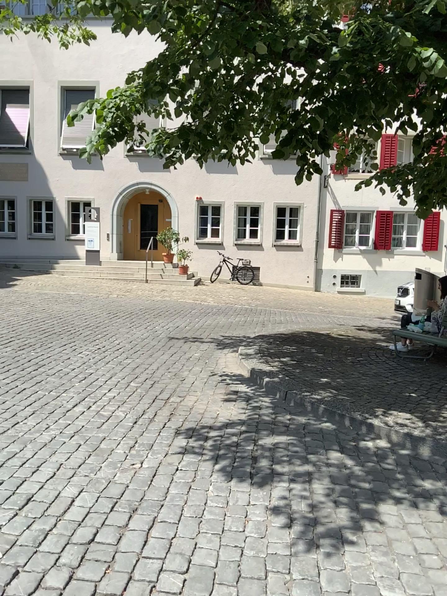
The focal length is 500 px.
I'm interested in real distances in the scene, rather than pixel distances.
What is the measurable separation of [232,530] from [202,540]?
0.58 ft

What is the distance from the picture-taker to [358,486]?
3.09 meters

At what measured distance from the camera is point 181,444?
363 centimetres

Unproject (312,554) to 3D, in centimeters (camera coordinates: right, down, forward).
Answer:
(43, 125, 241)

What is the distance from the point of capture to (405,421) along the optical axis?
13.5 feet

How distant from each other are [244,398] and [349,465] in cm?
149

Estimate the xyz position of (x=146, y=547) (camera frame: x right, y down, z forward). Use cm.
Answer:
(-38, 121, 240)

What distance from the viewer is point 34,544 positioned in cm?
238

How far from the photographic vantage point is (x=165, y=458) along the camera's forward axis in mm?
3389

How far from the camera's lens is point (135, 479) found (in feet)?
10.1

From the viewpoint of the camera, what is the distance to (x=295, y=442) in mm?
3742

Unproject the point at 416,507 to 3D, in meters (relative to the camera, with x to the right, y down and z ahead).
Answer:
(1.11, 1.22, 2.87)

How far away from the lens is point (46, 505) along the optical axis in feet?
8.93

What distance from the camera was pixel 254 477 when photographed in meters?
3.16
